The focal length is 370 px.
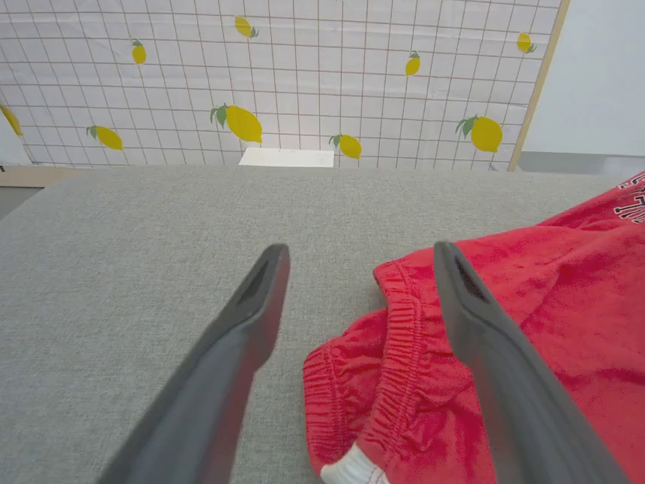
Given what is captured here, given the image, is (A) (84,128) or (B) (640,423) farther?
(A) (84,128)

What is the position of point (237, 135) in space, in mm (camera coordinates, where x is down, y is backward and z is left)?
(-268, -912, 211)

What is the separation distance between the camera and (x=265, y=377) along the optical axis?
0.674 ft

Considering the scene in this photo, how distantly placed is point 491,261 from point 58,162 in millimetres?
1139

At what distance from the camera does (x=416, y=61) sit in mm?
770

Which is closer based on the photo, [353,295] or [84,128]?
[353,295]

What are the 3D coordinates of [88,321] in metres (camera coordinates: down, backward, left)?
(0.050, -0.243, 0.150)

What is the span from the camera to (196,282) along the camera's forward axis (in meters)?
0.263

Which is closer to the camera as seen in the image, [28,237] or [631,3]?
[28,237]

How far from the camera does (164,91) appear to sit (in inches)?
33.53

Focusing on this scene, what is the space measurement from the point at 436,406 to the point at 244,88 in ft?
2.723

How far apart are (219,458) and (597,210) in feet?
0.968

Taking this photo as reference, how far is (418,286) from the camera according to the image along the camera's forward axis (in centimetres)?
19.7

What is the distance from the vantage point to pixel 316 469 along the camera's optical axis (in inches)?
6.27

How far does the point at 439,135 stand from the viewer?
0.875m

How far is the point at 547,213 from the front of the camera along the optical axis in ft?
1.069

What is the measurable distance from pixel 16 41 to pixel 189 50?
384 mm

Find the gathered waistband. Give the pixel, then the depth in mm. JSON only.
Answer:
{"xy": [393, 340], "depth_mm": 165}
